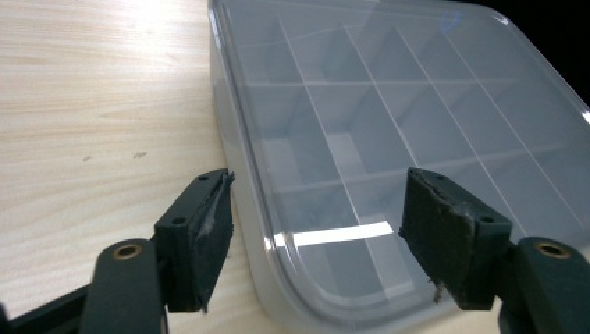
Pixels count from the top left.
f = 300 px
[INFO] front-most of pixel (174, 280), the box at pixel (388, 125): pixel (174, 280)
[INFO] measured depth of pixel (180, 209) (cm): 7
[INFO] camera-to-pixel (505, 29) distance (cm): 31
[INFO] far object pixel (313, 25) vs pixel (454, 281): pixel (313, 25)
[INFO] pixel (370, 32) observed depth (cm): 26
